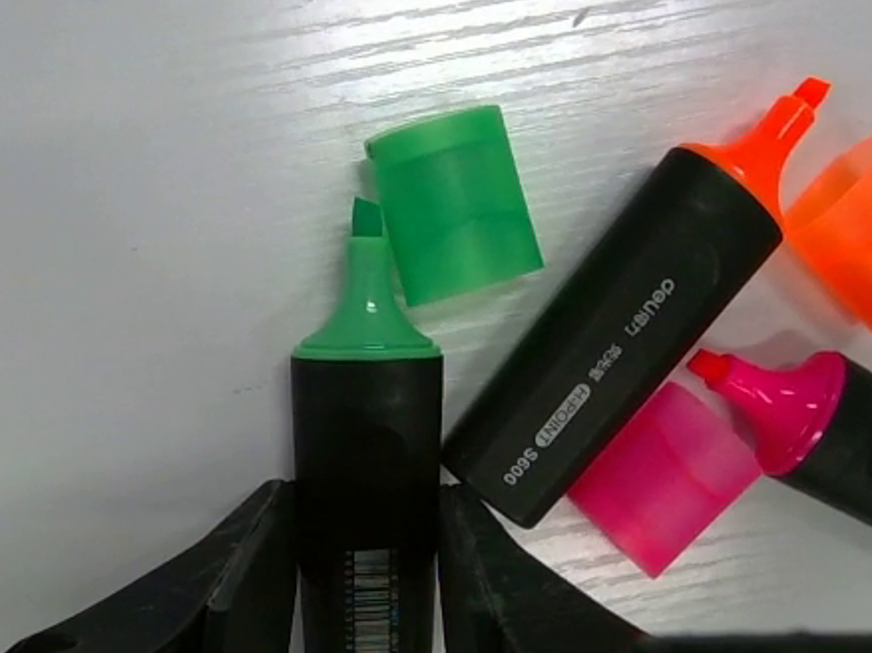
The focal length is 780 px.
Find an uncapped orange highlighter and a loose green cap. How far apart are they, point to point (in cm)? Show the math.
Uncapped orange highlighter: at (612, 363), depth ≈ 14.0 cm
Loose green cap: at (452, 202), depth ≈ 13.4 cm
Offset in the image plane ≈ 4.0 cm
Depth offset = 14.0 - 13.4 = 0.6 cm
Total distance = √(offset in the image plane² + depth offset²) = √(4.0² + 0.6²) = 4.0 cm
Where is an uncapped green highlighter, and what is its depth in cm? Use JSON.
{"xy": [367, 403], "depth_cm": 13.3}
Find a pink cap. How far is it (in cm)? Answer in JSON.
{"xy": [659, 482], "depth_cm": 14.6}
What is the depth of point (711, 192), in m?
0.136
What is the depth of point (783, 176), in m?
0.153
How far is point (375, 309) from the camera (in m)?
0.136
